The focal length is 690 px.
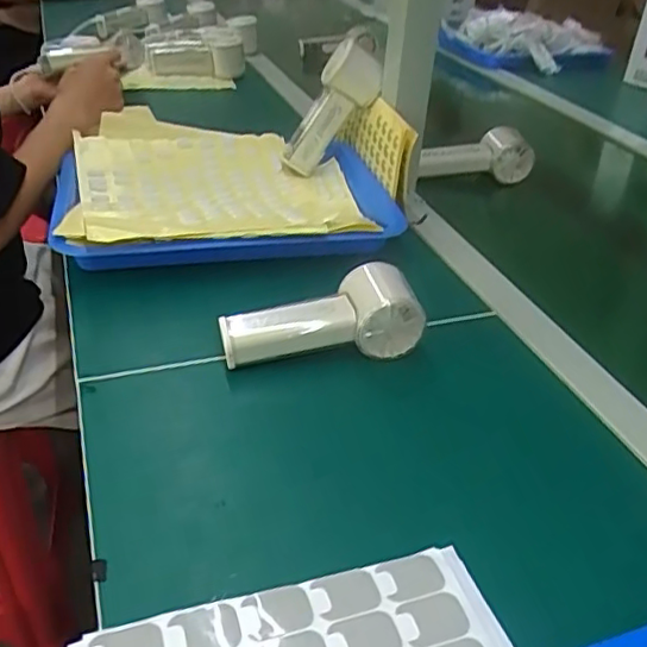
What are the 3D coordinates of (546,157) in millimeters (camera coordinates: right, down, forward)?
(438, -326, 1352)

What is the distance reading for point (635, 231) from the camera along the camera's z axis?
3.669ft

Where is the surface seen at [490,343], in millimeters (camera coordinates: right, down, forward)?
(140, 16, 578)

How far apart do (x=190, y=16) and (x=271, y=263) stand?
0.850 meters

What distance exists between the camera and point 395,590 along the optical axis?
361 mm

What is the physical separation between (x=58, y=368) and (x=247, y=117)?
1.843 ft

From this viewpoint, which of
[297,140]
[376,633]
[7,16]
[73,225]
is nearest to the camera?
[376,633]

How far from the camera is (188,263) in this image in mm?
623

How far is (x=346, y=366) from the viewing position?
527 millimetres

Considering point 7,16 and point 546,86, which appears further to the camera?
point 7,16

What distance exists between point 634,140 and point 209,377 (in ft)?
3.721

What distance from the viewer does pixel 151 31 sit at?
1255 millimetres

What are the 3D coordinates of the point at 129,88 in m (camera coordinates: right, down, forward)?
(-0.296, -0.358, 1.049)

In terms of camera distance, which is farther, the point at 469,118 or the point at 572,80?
the point at 469,118

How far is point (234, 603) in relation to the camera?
352mm

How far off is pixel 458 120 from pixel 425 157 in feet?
2.677

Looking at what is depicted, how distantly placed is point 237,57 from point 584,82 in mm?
677

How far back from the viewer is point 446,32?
1.440 meters

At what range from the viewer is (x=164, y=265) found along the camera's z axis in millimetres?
621

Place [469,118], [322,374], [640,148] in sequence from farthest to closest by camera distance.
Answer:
[469,118] → [640,148] → [322,374]

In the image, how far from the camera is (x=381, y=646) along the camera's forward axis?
1.105 ft

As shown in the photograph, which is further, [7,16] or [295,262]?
[7,16]

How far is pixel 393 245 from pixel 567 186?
2.732ft
